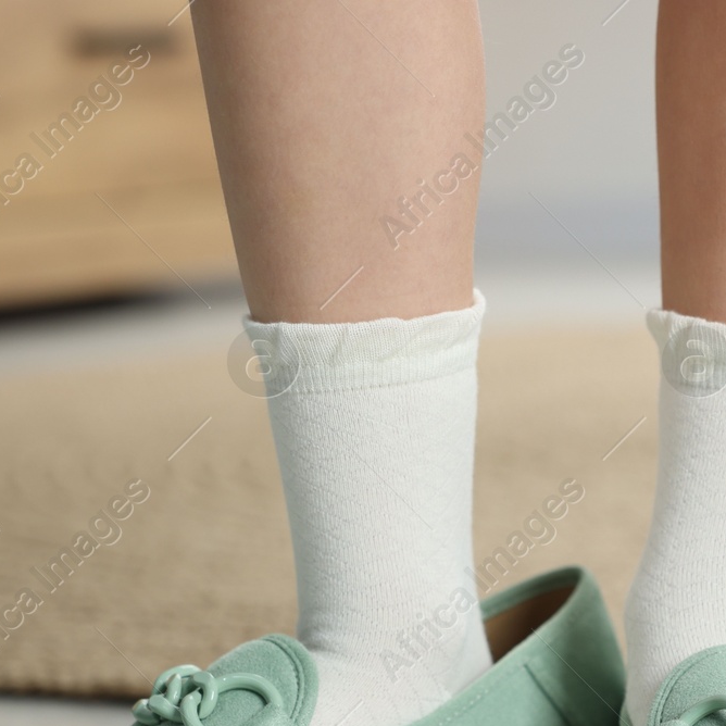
Query: Find the real distance, not the image one, between the white sock at pixel (377, 510) and the ribbed sock cuff at pixel (365, 350). (Unit: inches) Answer in a sentence.
Result: The actual distance between the white sock at pixel (377, 510) and the ribbed sock cuff at pixel (365, 350) is close to 2.0 inches.
Query: Estimate how far from the lens the ribbed sock cuff at pixel (365, 350) is. (Unit: inches) Answer in a sentence.
Result: From the lens, the ribbed sock cuff at pixel (365, 350) is about 28.5 inches away.
Query: Give an estimate of the overall length of the ribbed sock cuff at pixel (365, 350). (Unit: inches) Answer in a sentence.
Result: The estimated length of the ribbed sock cuff at pixel (365, 350) is 2.7 inches.
